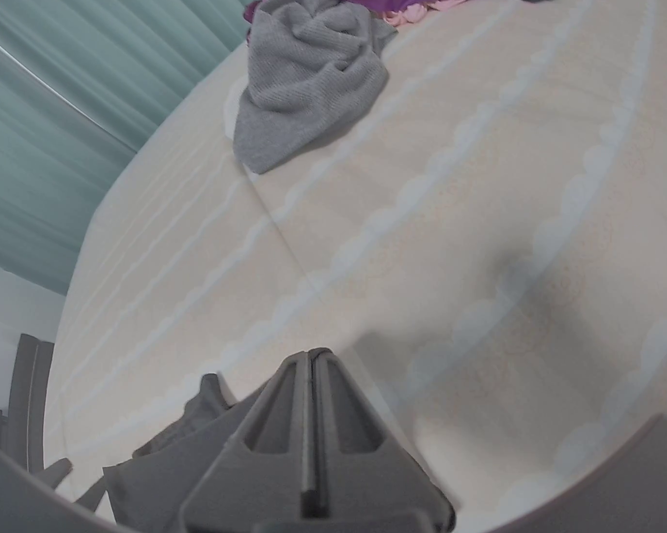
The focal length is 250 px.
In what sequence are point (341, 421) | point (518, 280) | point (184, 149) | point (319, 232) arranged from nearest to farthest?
point (341, 421) → point (518, 280) → point (319, 232) → point (184, 149)

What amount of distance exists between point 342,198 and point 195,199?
0.230 metres

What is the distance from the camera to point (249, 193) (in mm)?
230

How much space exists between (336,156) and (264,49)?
122mm

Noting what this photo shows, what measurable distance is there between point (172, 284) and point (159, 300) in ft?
0.093

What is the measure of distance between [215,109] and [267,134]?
34.9 centimetres

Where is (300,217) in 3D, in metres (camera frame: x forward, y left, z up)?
(0.188, 0.025, 0.037)

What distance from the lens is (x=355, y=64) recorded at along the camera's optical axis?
0.563 feet

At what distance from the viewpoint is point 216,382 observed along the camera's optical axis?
16.5 cm

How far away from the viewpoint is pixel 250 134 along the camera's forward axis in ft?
0.727

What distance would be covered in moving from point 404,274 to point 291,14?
0.799ft

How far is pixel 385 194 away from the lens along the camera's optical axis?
158 millimetres

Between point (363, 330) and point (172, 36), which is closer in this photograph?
point (363, 330)

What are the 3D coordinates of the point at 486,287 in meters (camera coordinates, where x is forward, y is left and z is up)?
(0.114, -0.074, -0.012)

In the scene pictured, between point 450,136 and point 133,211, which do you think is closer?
point 450,136

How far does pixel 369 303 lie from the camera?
0.140 metres

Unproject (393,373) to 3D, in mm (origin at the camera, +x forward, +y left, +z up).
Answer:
(122, -30, -53)

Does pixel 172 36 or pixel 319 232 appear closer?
pixel 319 232

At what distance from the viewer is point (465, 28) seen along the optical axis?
0.173 m

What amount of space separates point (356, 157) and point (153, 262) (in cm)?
29.8

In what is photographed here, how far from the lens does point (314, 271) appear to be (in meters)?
0.164

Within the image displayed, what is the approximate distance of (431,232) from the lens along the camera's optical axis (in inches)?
5.35

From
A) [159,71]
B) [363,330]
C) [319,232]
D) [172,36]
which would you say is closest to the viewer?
[363,330]
